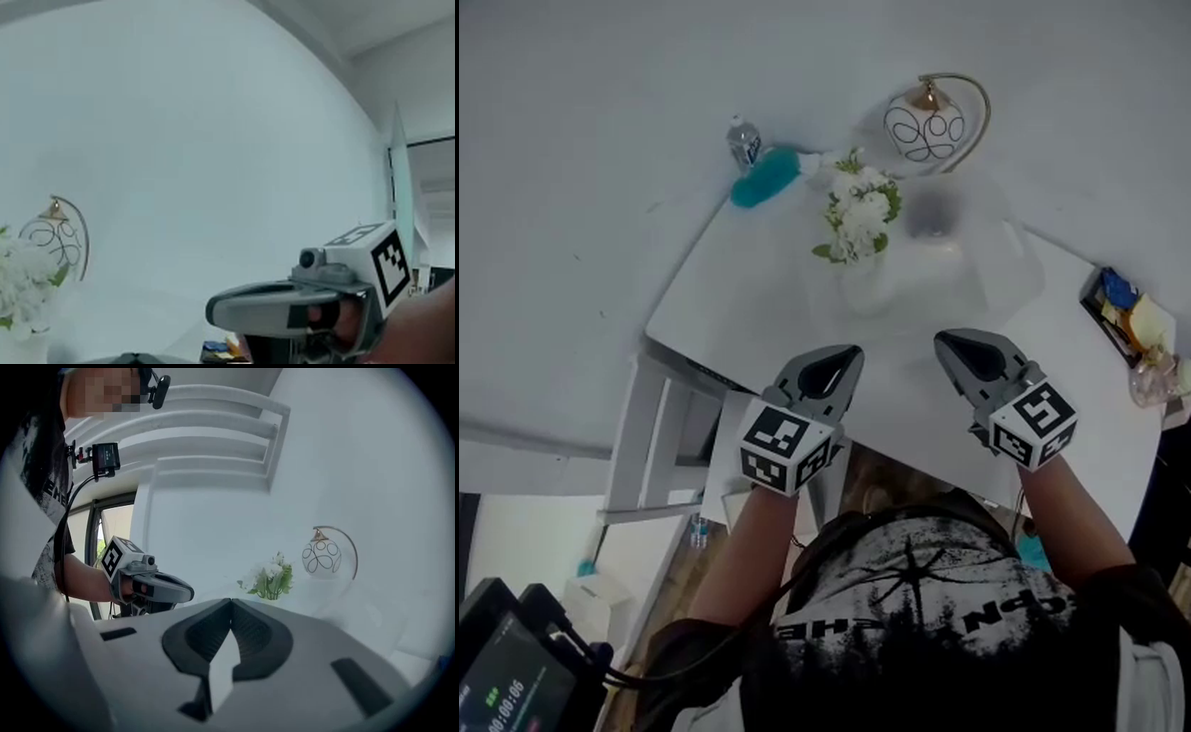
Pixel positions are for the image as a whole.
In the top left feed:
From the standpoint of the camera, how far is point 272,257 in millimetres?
948

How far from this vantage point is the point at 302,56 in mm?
1557

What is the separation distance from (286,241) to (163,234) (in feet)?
1.955

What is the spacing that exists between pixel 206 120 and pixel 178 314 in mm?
667

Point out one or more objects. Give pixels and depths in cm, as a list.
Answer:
- flowers (11,278): 12.6 cm

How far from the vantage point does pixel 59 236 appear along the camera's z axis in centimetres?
30.6

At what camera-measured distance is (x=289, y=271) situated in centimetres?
101.7

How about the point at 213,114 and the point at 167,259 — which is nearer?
the point at 167,259

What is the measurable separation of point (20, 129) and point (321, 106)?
1581 mm

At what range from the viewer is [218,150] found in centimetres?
84.7

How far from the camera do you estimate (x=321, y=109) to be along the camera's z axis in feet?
4.982

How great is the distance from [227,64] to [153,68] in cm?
37.1

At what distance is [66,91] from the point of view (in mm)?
534

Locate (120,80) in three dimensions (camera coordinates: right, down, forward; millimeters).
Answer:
(-301, -330, 652)

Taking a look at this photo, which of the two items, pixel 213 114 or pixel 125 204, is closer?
pixel 125 204

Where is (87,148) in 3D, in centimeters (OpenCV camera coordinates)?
(-35.8, -10.6, 53.6)

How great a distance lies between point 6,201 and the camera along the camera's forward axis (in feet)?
1.205

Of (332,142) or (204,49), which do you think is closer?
(204,49)
